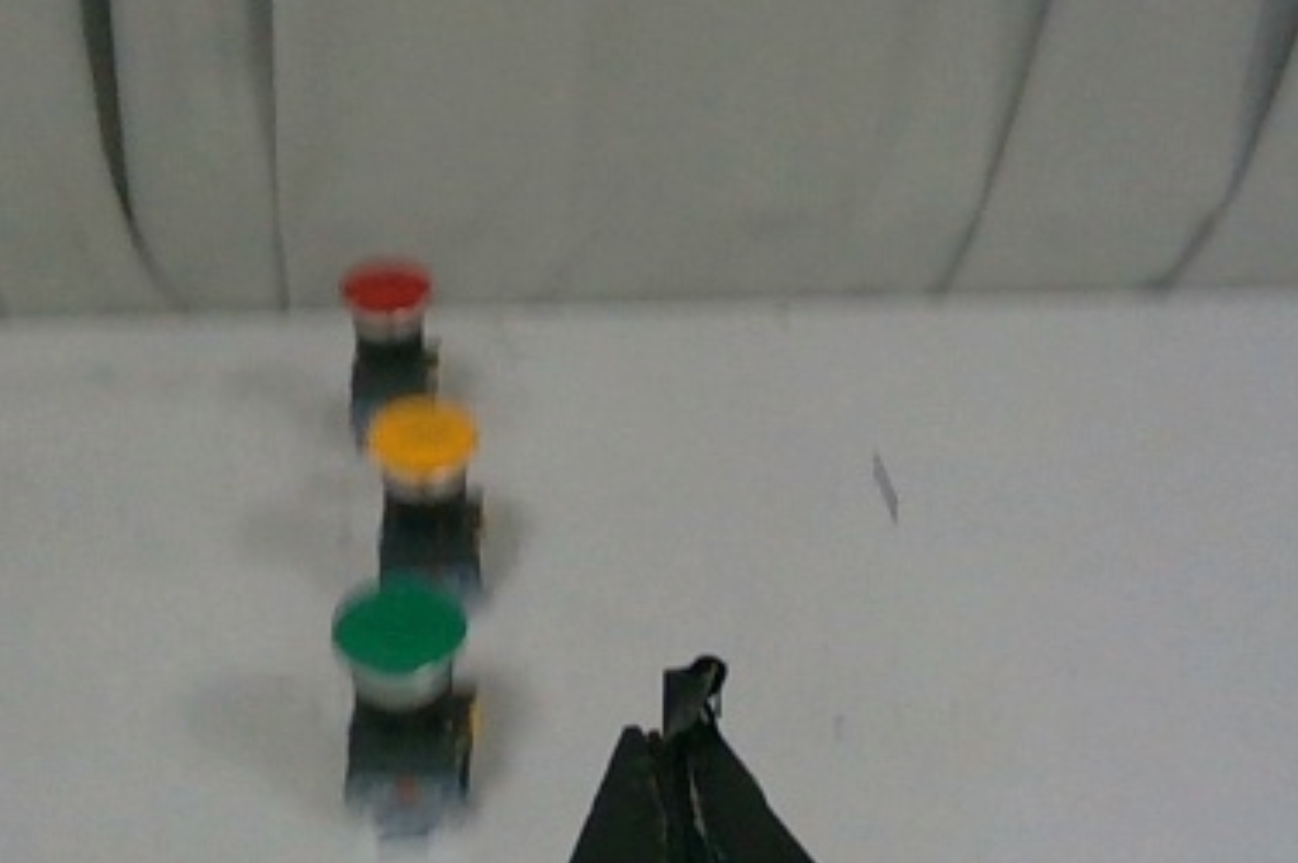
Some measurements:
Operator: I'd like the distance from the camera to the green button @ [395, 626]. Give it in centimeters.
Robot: 39.1 cm
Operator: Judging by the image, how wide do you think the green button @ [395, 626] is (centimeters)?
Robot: 3.7 cm
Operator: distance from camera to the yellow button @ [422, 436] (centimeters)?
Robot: 47.6 cm
